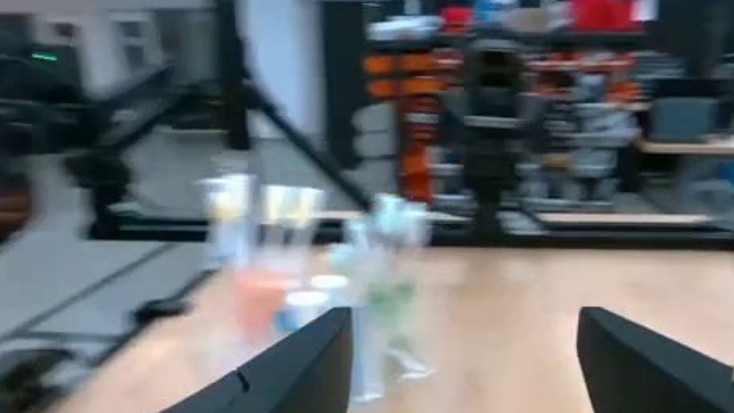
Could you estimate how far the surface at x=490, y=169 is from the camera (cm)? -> 69.4
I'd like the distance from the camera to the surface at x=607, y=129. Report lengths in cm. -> 209.8
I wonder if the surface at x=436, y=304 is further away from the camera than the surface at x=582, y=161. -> No.
